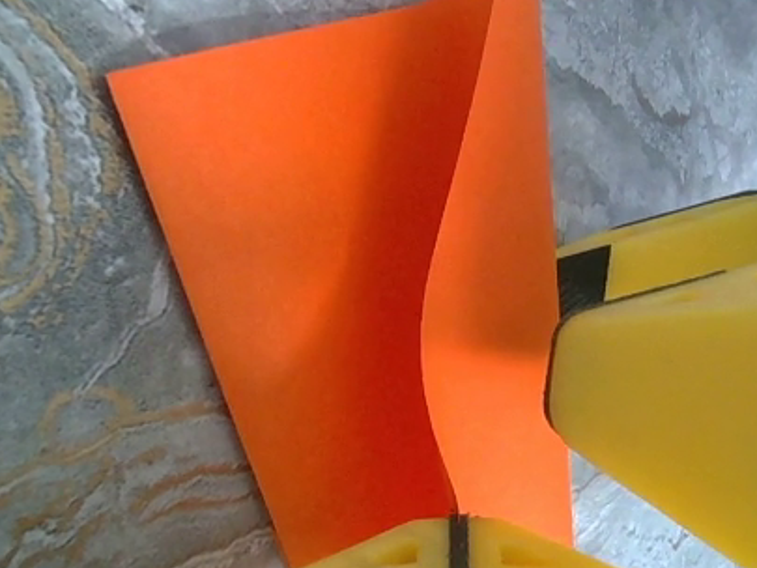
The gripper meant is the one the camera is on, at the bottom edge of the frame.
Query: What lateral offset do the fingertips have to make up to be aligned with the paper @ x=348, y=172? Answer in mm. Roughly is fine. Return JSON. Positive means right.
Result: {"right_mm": -15}
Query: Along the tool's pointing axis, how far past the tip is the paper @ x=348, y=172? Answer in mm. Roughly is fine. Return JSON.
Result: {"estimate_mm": 29}
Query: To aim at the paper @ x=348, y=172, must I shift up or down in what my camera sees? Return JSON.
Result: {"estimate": "up"}
